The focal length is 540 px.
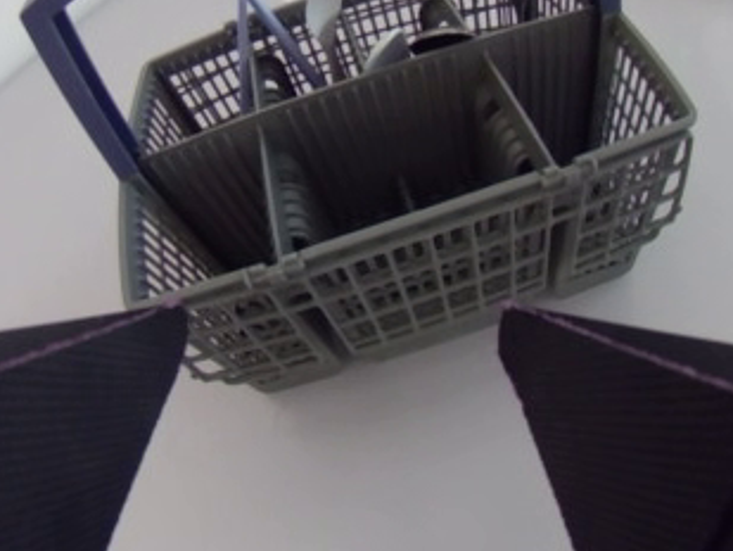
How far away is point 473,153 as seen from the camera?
0.252 m

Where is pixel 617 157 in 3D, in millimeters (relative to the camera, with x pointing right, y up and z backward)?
(87, 37, -167)

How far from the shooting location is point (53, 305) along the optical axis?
34.3cm

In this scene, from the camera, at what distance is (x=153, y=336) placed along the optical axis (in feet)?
0.316

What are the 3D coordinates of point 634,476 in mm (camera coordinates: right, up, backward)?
(39, -31, -68)

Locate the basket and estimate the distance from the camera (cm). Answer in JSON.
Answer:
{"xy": [413, 174], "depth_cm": 26.0}

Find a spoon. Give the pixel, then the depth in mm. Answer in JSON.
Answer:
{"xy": [326, 10], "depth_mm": 236}

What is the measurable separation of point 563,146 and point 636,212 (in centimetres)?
7.7

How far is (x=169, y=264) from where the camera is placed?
0.728 feet

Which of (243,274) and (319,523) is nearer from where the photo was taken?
(243,274)

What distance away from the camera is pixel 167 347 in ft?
0.340

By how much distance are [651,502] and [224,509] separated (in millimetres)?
239

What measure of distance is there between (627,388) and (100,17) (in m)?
0.673

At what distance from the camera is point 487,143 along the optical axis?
22.9 cm

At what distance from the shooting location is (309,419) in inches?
10.60

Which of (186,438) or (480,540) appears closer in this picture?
(480,540)

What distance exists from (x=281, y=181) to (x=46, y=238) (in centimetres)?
27.0

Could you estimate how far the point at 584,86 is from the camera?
23.5 cm

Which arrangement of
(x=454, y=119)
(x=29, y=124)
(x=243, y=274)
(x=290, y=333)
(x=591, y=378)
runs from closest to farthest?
1. (x=591, y=378)
2. (x=243, y=274)
3. (x=290, y=333)
4. (x=454, y=119)
5. (x=29, y=124)
